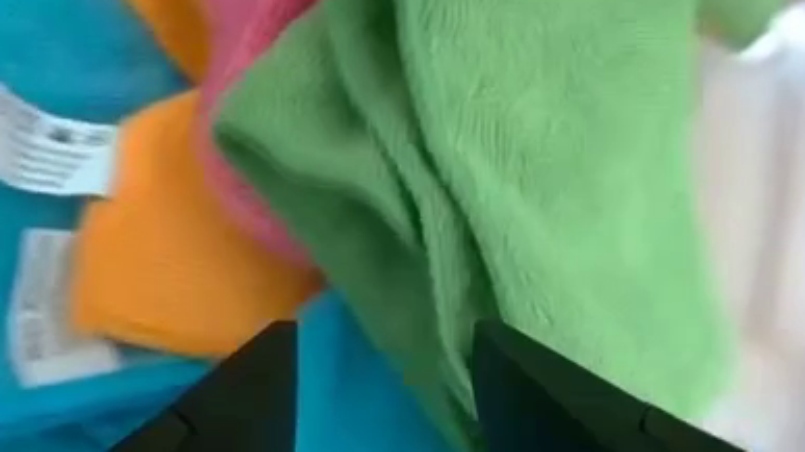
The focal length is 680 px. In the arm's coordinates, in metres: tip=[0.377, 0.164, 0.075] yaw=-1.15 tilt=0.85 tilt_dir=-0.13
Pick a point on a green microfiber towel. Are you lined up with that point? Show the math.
Green microfiber towel: pixel (454, 119)
Where the gripper would land if it went straight down: (203, 394)
Error right in the picture ≈ 0.015 m
Error up in the picture ≈ 0.046 m
Picture right, in the arm's axes = (cos(yaw), sin(yaw)) = (cos(-1.15), sin(-1.15)) = (0.408, -0.913)
Picture up, in the arm's axes = (-sin(yaw), cos(yaw)) = (0.913, 0.408)
Move = error right · picture right + error up · picture up = 0.015 · (0.408, -0.913) + 0.046 · (0.913, 0.408) = (0.048, 0.005) m
Goal = tip + move = (0.377, 0.164) + (0.048, 0.005) = (0.425, 0.169) m
Length of the move = √(0.048² + 0.005²) = 0.048 m
Lined up (within 0.02 m)? 0.048 ≥ 0.02, so no
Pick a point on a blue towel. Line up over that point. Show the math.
Blue towel: pixel (30, 26)
Where the gripper would land if it went straight down: (203, 394)
Error right in the picture ≈ -0.058 m
Error up in the picture ≈ 0.082 m
Picture right, in the arm's axes = (cos(yaw), sin(yaw)) = (cos(-1.15), sin(-1.15)) = (0.408, -0.913)
Picture up, in the arm's axes = (-sin(yaw), cos(yaw)) = (0.913, 0.408)
Move = error right · picture right + error up · picture up = -0.058 · (0.408, -0.913) + 0.082 · (0.913, 0.408) = (0.051, 0.086) m
Goal = tip + move = (0.377, 0.164) + (0.051, 0.086) = (0.428, 0.250) m
Length of the move = √(0.051² + 0.086²) = 0.100 m
Lined up before moving (within 0.02 m)? 0.100 ≥ 0.02, so no
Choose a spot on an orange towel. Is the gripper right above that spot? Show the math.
Orange towel: pixel (182, 286)
Where the gripper would land if it went straight down: (203, 394)
Error right in the picture ≈ -0.017 m
Error up in the picture ≈ 0.022 m
Picture right, in the arm's axes = (cos(yaw), sin(yaw)) = (cos(-1.15), sin(-1.15)) = (0.408, -0.913)
Picture up, in the arm's axes = (-sin(yaw), cos(yaw)) = (0.913, 0.408)
Move = error right · picture right + error up · picture up = -0.017 · (0.408, -0.913) + 0.022 · (0.913, 0.408) = (0.013, 0.024) m
Goal = tip + move = (0.377, 0.164) + (0.013, 0.024) = (0.390, 0.188) m
Length of the move = √(0.013² + 0.024²) = 0.027 m
Lined up (within 0.02 m)? 0.027 ≥ 0.02, so no
